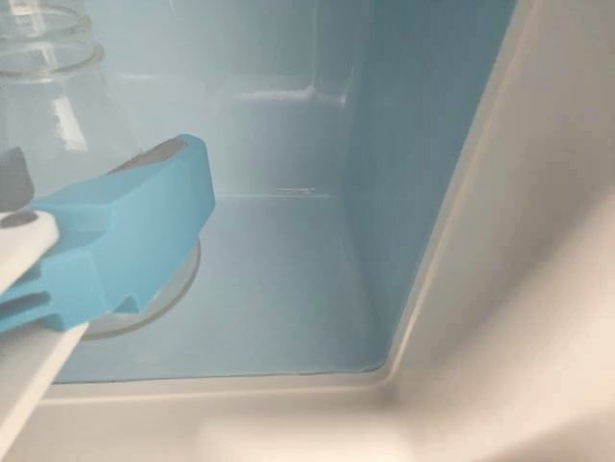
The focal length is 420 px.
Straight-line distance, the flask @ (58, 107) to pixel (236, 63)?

Around 10.4cm.

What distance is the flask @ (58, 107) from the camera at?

Around 13.1cm.

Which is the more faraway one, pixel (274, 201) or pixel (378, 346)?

Pixel (274, 201).

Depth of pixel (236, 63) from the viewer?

Around 21.4cm.

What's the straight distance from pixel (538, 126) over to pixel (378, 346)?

Around 12.0cm.

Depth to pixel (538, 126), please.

Around 8.6cm.

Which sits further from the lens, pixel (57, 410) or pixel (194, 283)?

Pixel (194, 283).

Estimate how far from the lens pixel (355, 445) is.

Around 15.5cm.

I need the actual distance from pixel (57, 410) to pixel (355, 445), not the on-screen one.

Around 11.1cm.

